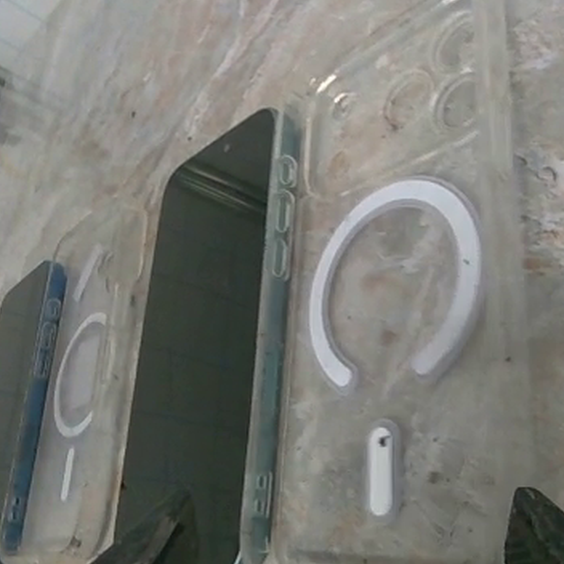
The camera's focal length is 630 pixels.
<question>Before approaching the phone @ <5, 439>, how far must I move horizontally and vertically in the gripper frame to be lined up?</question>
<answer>6.3 in to the left; 4.5 in down</answer>
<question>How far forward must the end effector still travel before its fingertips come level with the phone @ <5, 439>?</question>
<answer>~6.3 in</answer>
